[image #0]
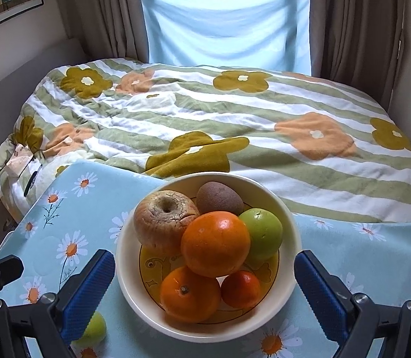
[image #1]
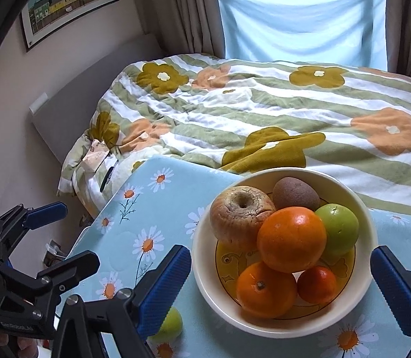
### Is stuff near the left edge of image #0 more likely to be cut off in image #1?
No

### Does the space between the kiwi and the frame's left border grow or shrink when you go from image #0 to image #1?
Grow

